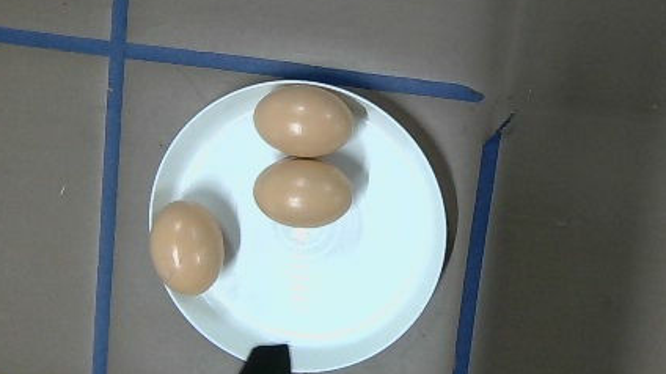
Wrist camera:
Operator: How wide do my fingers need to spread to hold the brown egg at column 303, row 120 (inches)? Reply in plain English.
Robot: 2.2 inches, roughly.
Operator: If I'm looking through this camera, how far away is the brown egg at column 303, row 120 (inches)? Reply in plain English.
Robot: Its depth is about 16.1 inches.
